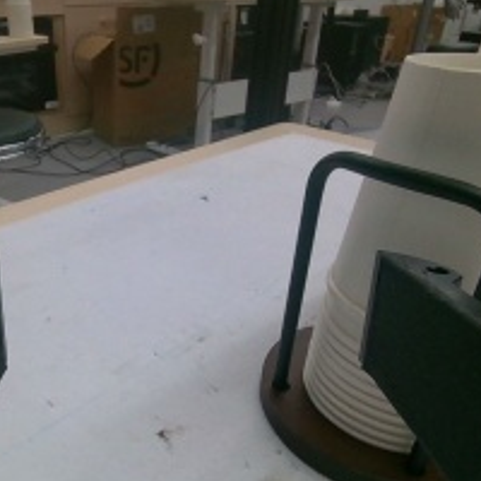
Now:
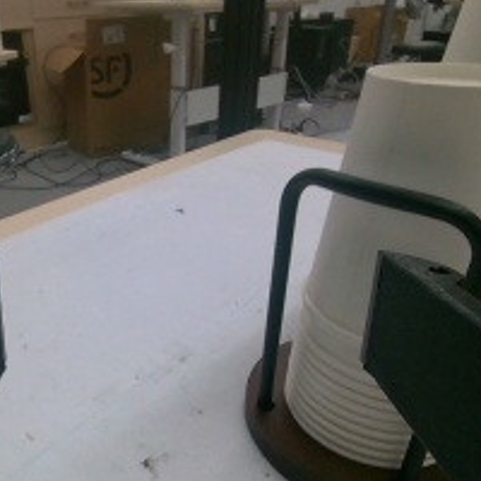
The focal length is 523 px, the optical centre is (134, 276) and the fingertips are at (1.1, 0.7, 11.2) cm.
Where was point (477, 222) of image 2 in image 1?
out of view
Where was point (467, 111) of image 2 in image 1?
out of view
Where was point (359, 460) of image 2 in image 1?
[370, 442]
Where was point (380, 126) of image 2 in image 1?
[414, 114]
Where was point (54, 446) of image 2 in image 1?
[73, 413]
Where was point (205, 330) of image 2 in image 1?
[225, 313]
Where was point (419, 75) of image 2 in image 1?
[456, 65]
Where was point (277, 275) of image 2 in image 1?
[298, 265]
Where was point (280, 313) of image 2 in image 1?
[298, 302]
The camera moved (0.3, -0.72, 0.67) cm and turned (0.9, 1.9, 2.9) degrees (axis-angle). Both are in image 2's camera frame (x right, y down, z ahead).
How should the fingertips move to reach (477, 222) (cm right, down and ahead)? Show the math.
Match in image 1: out of view, so can't triangulate
Estimated depth ≈ 13.3 cm
Right of the camera = (x - centre x) * depth / focal length = (477 - 134) * 13.3 / 523 = 8.7 cm
Down from the camera = (y - centre y) * depth / focal length = (222 - 276) * 13.3 / 523 = -1.4 cm
From the fingertips = (right, down, depth) - fingertips = (8.7, -1.4, 13.3) - (1.1, 0.7, 11.2) = (7.6, -2.1, 2.1) cm
Between the fingers? no
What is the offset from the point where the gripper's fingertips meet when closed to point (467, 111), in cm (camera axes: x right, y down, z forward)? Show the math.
Match in image 1: out of view, so can't triangulate
Estimated depth ≈ 15.4 cm
Right of the camera = (x - centre x) * depth / focal length = (467 - 134) * 15.4 / 523 = 9.8 cm
Down from the camera = (y - centre y) * depth / focal length = (111 - 276) * 15.4 / 523 = -4.9 cm
From the fingertips = (right, down, depth) - fingertips = (9.8, -4.9, 15.4) - (1.1, 0.7, 11.2) = (8.7, -5.6, 4.2) cm
Between the fingers? no
